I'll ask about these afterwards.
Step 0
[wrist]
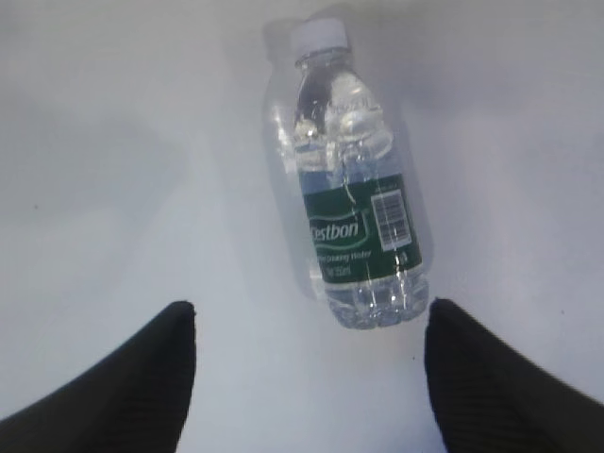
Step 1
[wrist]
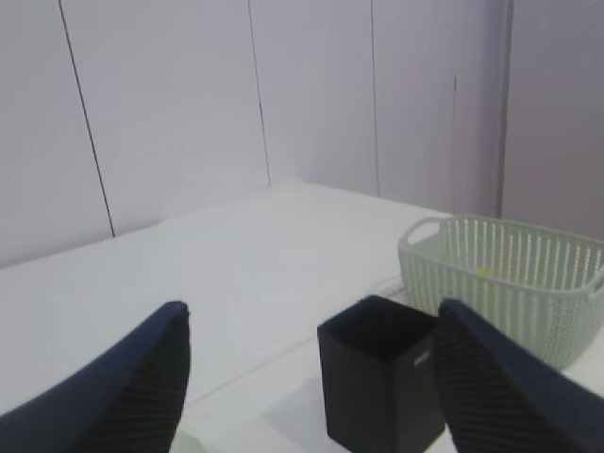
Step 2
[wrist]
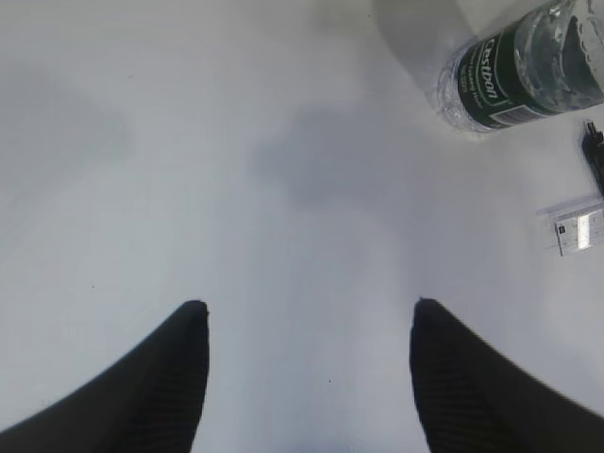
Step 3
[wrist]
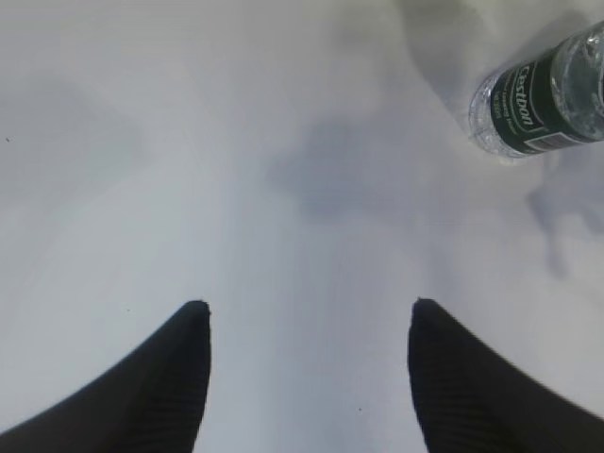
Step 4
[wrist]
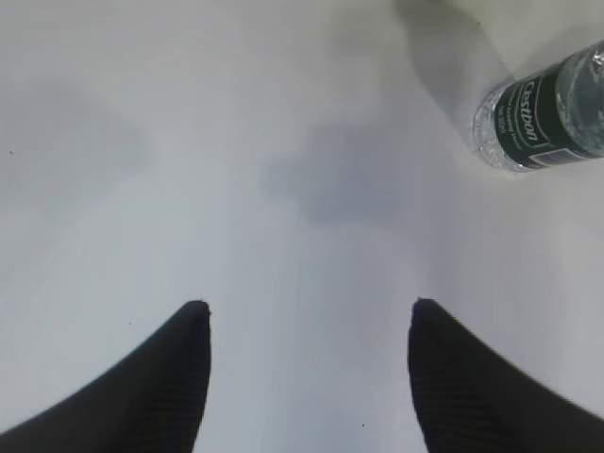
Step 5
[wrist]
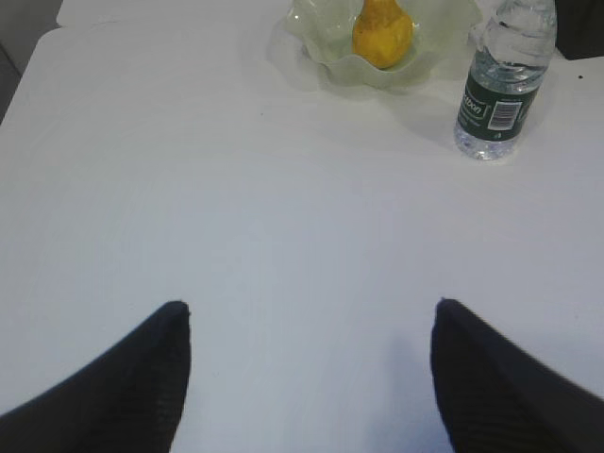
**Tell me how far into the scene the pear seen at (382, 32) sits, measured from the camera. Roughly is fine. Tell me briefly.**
Close to 49 cm.

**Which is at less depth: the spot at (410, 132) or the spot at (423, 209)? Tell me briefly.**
The spot at (423, 209) is closest.

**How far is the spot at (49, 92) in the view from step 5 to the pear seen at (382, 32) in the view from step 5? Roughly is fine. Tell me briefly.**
About 38 cm apart.

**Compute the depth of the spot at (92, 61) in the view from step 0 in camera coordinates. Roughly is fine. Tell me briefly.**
I'd estimate 31 cm.

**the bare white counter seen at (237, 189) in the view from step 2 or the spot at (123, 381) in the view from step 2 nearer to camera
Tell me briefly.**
The spot at (123, 381) in the view from step 2 sits closer.

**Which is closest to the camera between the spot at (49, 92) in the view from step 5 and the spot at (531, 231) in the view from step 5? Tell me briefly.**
That's the spot at (531, 231) in the view from step 5.

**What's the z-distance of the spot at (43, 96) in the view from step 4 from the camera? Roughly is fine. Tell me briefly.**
The spot at (43, 96) in the view from step 4 sits about 26 cm away.

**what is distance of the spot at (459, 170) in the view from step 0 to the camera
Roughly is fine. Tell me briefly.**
The camera is 31 cm from the spot at (459, 170) in the view from step 0.

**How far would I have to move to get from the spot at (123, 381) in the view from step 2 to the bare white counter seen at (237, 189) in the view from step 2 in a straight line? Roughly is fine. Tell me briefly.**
Estimated: 22 cm.

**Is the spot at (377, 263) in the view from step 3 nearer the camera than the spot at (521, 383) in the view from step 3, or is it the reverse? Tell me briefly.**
Pretty sure it's the spot at (521, 383) in the view from step 3.

